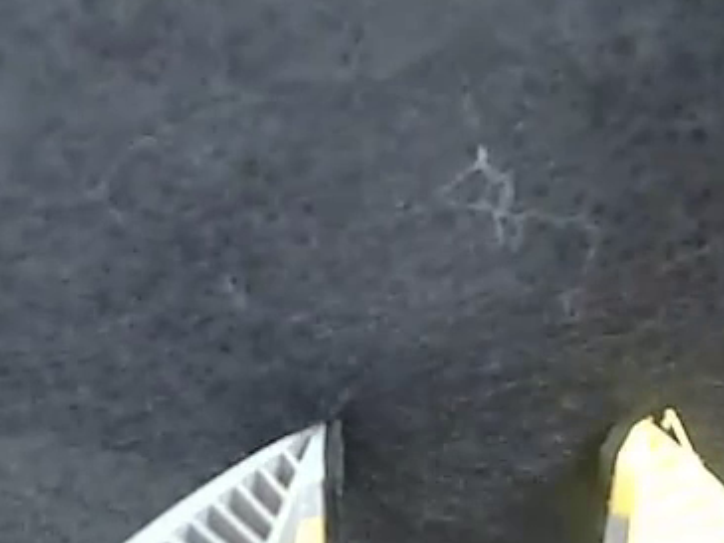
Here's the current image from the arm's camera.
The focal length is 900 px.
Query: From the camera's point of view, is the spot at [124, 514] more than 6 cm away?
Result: Yes
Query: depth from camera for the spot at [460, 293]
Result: 10.3 cm
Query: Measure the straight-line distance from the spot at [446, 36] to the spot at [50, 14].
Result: 3.7 cm
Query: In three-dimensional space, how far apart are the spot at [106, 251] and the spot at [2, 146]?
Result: 1.5 cm
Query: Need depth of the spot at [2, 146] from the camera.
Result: 9.4 cm
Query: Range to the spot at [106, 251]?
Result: 10.0 cm
